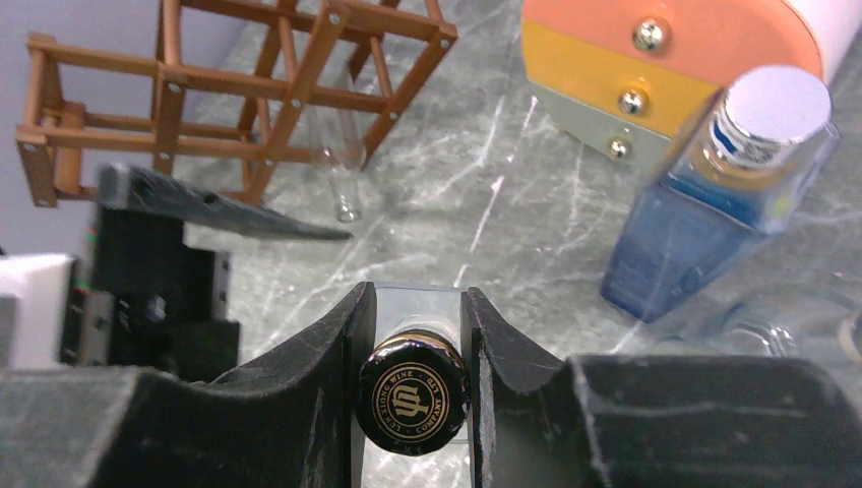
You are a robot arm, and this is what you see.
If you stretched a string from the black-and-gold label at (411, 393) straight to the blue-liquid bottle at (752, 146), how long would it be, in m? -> Roughly 0.153 metres.
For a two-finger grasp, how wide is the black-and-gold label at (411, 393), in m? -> Best guess: 0.019 metres.
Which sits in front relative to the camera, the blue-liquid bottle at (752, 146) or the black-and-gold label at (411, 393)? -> The black-and-gold label is nearer the lens.
